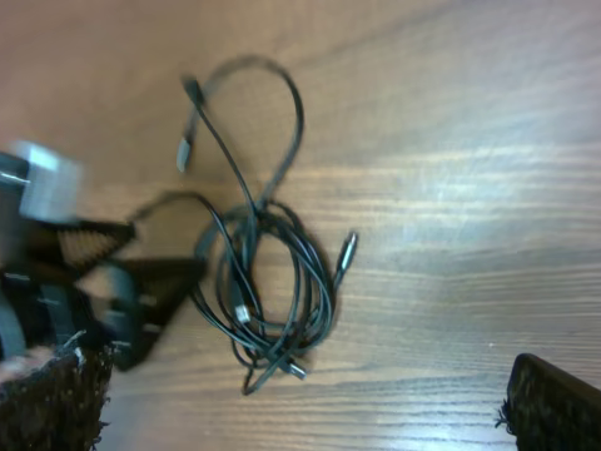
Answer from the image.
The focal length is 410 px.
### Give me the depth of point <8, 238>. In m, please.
0.241 m.

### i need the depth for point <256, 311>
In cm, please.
Looks like 36.5 cm.

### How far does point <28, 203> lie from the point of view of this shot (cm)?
About 22.8 cm.

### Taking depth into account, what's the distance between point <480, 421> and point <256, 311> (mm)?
Roughly 197 mm in a straight line.

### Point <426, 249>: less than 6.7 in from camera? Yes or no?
no

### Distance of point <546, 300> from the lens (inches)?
The depth is 10.7 in.

